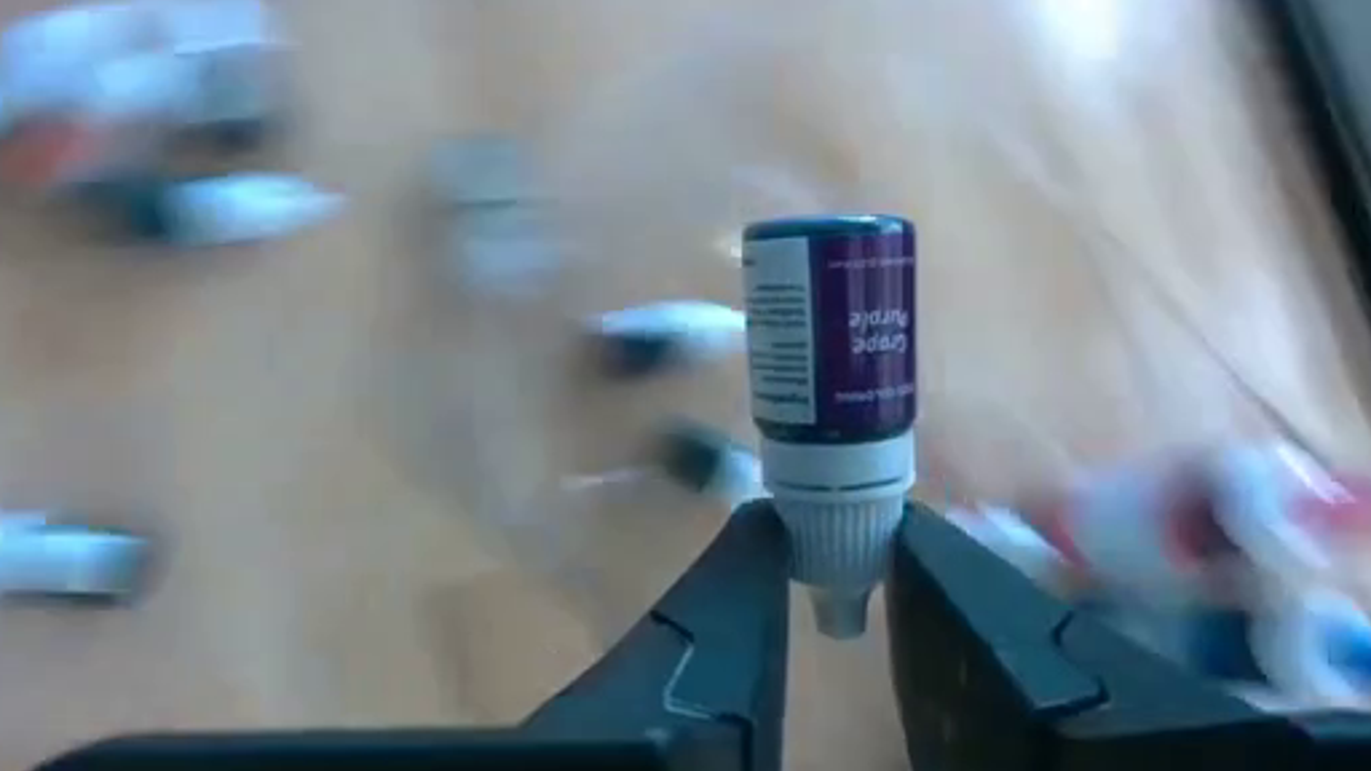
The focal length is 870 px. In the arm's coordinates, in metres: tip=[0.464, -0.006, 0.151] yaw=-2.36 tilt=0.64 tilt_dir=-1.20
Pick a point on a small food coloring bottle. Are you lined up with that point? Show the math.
Small food coloring bottle: at (831, 327)
Spot straight below the gripper: (656, 579)
Offset right in the picture ≈ -0.010 m (measured in the arm's xy plane; from this camera angle, the point appears right of the landing spot)
Offset up in the picture ≈ 0.023 m
Picture right, in the arm's axes = (cos(yaw), sin(yaw)) = (cos(-2.36), sin(-2.36)) = (-0.710, -0.704)
Picture up, in the arm's axes = (-sin(yaw), cos(yaw)) = (0.704, -0.710)
Move = offset right * picture right + offset up * picture up = -0.010 * (-0.710, -0.704) + 0.023 * (0.704, -0.710) = (0.023, -0.009) m
Target = tip + move = (0.464, -0.006) + (0.023, -0.009) = (0.487, -0.015) m
Distance to move = sqrt(0.023^2 + (-0.009)^2) = 0.025 m
Lined up (within 0.02 m)? 0.025 >= 0.02, so no
